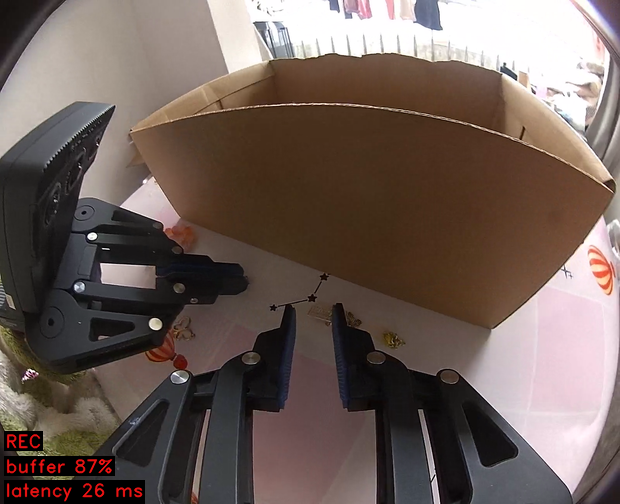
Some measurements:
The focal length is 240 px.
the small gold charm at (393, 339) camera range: 0.12 metres
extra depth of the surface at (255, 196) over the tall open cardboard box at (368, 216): 0.03 metres
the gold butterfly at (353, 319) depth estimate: 0.14 metres
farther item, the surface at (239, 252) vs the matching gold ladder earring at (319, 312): The surface at (239, 252)
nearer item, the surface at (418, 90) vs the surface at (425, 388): The surface at (425, 388)
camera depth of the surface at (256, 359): 0.08 metres
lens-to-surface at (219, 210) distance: 0.16 metres
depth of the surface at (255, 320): 0.14 metres
